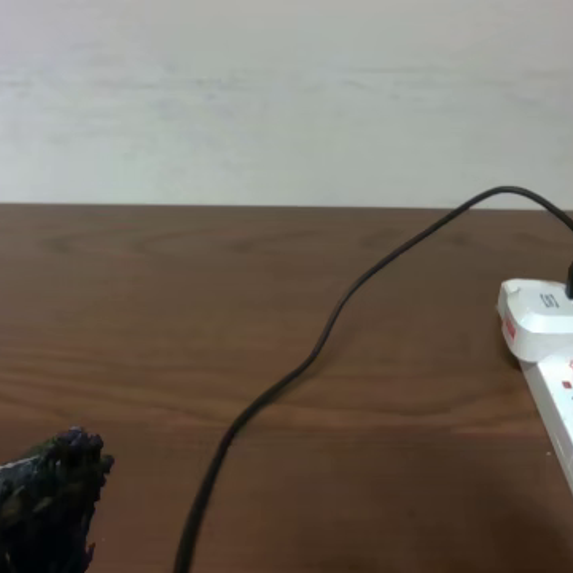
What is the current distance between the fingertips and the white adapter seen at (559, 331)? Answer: ~27.1 cm
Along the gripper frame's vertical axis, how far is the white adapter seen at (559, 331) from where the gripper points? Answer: down by 9.3 cm
